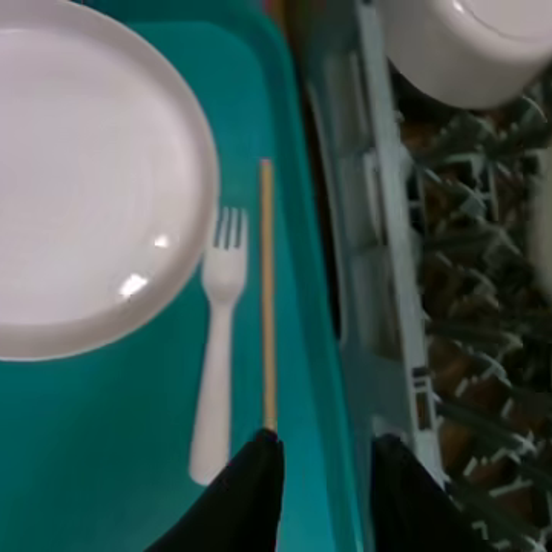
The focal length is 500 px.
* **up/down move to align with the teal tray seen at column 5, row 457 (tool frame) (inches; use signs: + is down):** 5.2
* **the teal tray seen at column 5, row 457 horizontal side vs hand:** left
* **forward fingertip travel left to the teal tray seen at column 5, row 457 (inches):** 4.9
